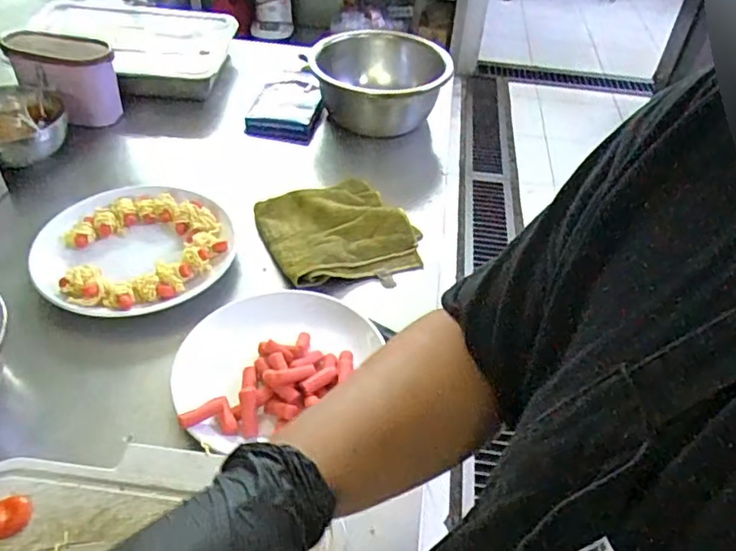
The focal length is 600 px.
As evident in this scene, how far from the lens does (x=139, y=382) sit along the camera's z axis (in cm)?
68.6

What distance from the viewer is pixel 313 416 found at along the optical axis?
0.326 m

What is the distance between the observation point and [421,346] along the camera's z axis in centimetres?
38.3

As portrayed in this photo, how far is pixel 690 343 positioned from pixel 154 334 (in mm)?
614

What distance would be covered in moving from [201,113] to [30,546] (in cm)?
97.1

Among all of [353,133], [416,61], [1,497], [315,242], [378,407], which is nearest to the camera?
[378,407]

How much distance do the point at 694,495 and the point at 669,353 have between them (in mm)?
60

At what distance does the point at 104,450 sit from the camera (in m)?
0.620

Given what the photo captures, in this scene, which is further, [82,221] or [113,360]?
[82,221]

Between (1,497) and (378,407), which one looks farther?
(1,497)

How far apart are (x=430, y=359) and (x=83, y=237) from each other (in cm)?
64.7

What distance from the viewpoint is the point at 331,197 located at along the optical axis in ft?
2.918

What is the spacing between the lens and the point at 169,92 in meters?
1.208

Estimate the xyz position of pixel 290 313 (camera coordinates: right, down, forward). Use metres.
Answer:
(-0.095, 0.046, 0.737)

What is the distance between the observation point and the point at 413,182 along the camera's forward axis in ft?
3.992

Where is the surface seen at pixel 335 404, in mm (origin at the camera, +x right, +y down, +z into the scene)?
(-18, 71, 330)

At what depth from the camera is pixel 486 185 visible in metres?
2.679

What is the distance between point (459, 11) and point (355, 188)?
2.064m

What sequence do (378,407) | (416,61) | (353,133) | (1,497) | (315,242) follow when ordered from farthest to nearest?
(416,61) > (353,133) > (315,242) > (1,497) > (378,407)

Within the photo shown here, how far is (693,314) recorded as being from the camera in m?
0.262

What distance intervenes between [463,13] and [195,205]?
2.211 metres

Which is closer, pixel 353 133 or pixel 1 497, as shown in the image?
pixel 1 497

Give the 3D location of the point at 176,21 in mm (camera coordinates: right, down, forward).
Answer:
(-421, -558, 1318)
